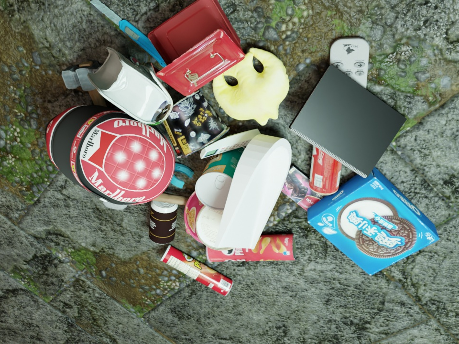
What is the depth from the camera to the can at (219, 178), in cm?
100.9
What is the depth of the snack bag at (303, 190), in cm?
106.1
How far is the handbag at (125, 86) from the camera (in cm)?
90.0
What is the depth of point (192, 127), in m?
0.917
